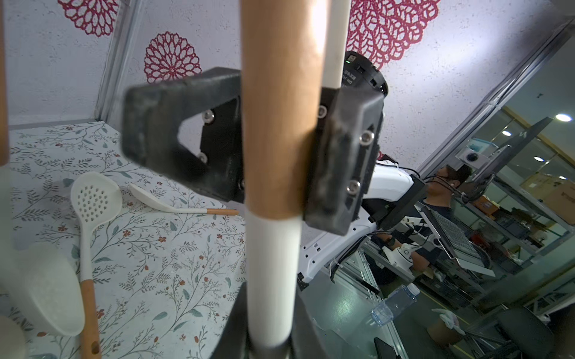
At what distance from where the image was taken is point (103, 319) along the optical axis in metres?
0.33

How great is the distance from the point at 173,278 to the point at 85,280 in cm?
14.6

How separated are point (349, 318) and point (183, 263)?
21.68 inches

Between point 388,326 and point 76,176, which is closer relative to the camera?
point 76,176

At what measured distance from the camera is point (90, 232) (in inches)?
16.31

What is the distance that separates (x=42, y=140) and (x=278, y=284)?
2.516 ft

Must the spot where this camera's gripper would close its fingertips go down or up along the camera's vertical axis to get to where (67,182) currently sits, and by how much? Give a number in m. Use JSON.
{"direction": "up", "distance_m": 0.041}

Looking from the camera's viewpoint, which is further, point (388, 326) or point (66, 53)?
point (388, 326)

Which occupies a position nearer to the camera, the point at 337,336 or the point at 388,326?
the point at 337,336

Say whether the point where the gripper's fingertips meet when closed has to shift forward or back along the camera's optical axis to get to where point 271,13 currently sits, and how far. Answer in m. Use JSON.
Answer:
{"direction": "back", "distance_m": 0.058}

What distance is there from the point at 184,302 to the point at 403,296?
2.323 feet

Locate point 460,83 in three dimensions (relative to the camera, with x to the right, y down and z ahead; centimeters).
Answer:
(54.7, -25.8, 58.6)

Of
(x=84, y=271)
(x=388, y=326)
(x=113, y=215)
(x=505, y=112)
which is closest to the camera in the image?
(x=84, y=271)

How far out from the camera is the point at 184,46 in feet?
2.11

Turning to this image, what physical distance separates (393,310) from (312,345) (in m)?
0.85

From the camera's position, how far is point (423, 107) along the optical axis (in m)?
0.62

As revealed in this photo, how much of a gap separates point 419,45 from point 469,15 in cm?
12.5

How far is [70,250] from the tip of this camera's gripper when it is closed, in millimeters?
475

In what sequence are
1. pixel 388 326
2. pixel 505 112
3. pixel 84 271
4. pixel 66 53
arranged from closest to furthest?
pixel 84 271
pixel 66 53
pixel 505 112
pixel 388 326

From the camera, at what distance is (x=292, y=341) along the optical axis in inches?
2.59

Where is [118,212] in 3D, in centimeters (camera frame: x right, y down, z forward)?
(-36.9, 7.8, 47.9)

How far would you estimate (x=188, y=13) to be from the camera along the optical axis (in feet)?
2.00

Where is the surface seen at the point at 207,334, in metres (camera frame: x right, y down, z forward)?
(-0.129, 0.287, 0.393)

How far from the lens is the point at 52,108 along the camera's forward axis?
0.58 meters

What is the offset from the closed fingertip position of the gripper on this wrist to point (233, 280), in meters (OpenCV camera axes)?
(-0.102, 0.197, 0.421)

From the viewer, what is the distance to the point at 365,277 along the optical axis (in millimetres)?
931

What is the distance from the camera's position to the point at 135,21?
0.63 m
